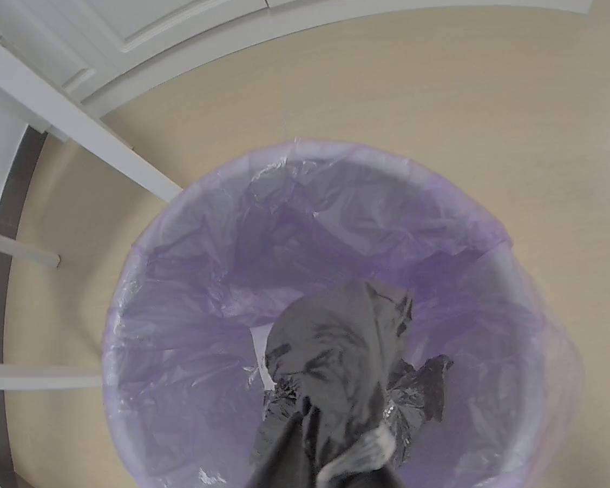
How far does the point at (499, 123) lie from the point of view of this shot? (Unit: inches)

approx. 14.6 inches

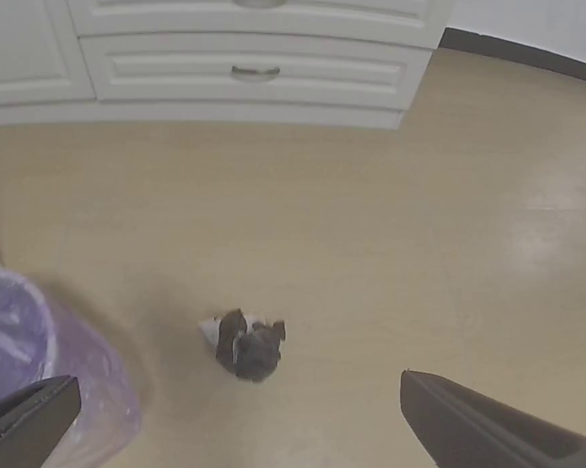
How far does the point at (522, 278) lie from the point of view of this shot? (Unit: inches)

approx. 29.4 inches

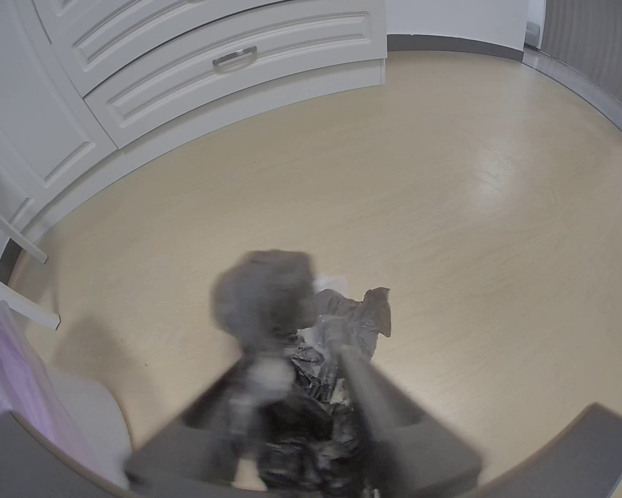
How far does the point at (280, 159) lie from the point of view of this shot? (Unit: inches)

approx. 14.5 inches

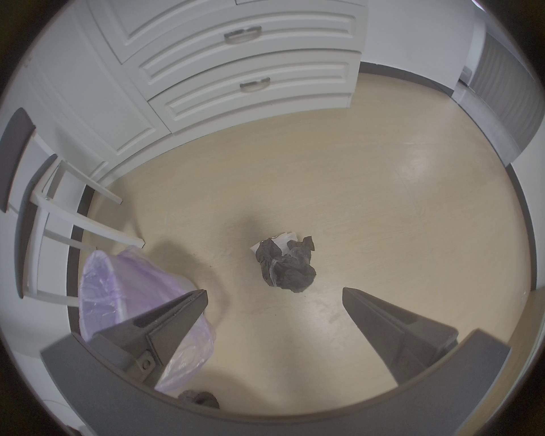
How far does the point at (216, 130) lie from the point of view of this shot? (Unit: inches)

approx. 22.8 inches

